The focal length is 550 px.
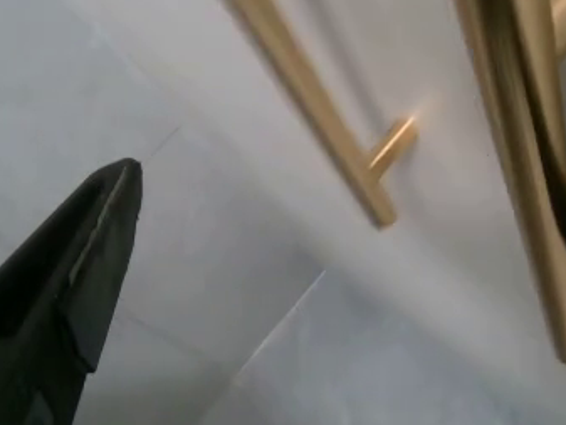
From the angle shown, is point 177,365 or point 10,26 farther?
point 177,365

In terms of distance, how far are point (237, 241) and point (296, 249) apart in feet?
0.361

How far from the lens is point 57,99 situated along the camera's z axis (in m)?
0.528

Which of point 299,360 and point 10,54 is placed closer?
point 10,54

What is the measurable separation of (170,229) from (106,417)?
28.4 cm

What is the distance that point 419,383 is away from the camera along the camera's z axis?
2.274 ft

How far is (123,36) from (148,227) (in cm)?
24.1

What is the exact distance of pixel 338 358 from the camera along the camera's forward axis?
773mm

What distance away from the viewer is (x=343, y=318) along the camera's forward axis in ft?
2.602

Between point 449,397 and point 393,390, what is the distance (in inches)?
2.87

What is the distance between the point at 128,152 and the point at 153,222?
3.87 inches

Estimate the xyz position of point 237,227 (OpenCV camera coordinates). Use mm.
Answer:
(-58, 19, 727)

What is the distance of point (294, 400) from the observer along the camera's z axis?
0.785 meters

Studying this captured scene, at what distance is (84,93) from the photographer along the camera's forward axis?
539 millimetres

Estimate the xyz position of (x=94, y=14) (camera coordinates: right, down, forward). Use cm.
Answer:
(-16.7, -17.8, 48.9)

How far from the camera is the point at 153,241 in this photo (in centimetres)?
66.3

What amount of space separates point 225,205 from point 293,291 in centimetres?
21.3

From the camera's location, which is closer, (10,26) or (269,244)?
(10,26)

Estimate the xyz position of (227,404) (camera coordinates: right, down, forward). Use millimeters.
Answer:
(-82, 291, 851)

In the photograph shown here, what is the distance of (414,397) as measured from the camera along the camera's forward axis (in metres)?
0.689

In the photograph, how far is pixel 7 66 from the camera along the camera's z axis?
1.612ft
